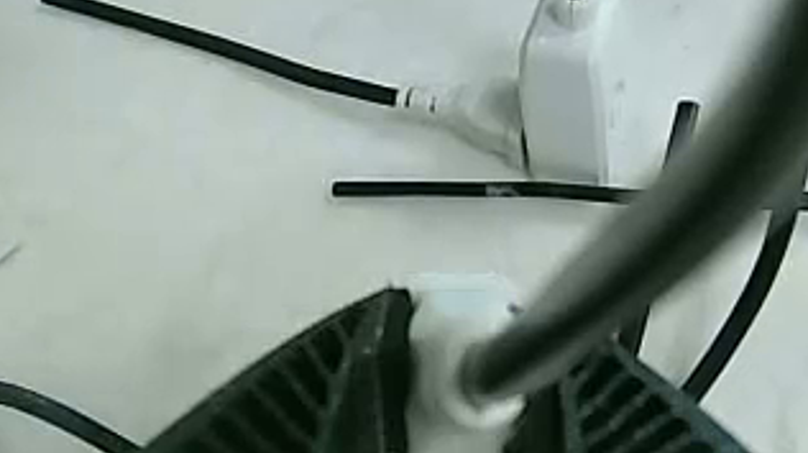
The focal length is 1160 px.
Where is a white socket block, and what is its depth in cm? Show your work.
Pixel: (568, 72)
Edge pixels: (519, 81), (616, 84)
Span in pixels = sqrt((616 - 519)**2 + (84 - 81)**2) = 97 px
Physical span ~ 2.2 cm
Distance = focal length * physical span / span in pixels = 1160 * 2.2 / 97 = 26.3 cm
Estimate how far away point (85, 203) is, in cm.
31.4
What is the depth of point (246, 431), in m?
0.104
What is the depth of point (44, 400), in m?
0.259
